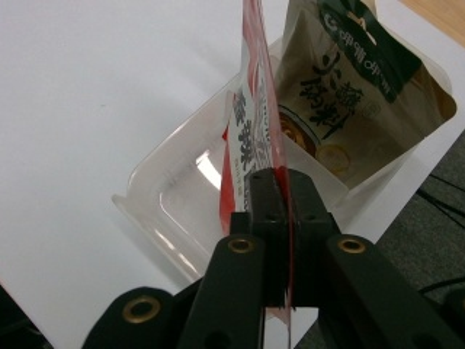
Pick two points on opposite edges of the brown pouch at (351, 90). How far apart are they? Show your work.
Actual span ~ 11.9 cm
Endpoints: (285, 30), (413, 147)
Apparent span = sqrt((413 - 285)**2 + (147 - 30)**2) = 173 px
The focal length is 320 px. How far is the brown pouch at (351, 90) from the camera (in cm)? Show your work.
Distance = focal length * actual span / apparent span = 320 * 11.9 / 173 = 22.0 cm
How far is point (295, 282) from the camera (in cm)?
7.8
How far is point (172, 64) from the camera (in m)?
0.331
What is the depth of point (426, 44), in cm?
35.9
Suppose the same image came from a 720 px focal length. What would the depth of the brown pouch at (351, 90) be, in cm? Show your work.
Distance = focal length * actual span / apparent span = 720 * 11.9 / 173 = 49.5 cm
